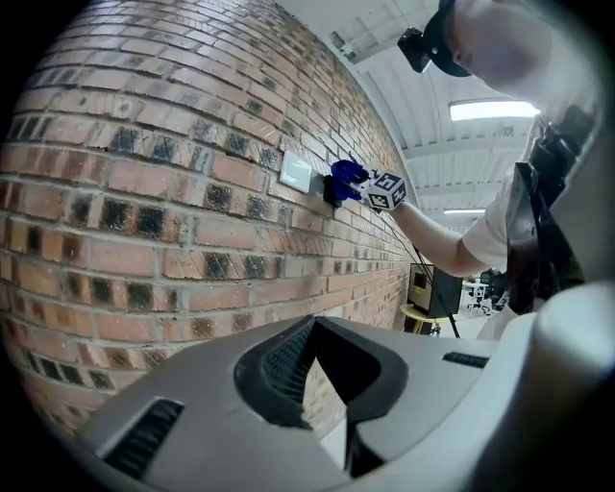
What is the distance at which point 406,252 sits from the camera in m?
1.602

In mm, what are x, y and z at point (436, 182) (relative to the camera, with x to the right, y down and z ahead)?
(3000, -1496, 2591)

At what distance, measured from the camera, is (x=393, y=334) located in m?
0.072

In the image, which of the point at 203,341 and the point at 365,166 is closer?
the point at 203,341

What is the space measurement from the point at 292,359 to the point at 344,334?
0.115ft

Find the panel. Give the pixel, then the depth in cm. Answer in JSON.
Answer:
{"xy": [296, 173], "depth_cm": 35.4}

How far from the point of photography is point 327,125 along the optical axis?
1.476 feet

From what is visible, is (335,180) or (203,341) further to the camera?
(335,180)

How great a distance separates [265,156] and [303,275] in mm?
313

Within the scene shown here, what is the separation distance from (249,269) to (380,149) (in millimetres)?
1160

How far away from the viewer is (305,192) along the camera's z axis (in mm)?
380

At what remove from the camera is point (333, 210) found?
1.572ft

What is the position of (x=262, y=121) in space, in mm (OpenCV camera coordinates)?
(-112, -302, 281)

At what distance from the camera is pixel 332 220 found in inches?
18.64

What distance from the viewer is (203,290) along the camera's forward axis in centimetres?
22.0

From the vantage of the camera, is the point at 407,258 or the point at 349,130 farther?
the point at 407,258

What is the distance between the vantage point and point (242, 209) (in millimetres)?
269
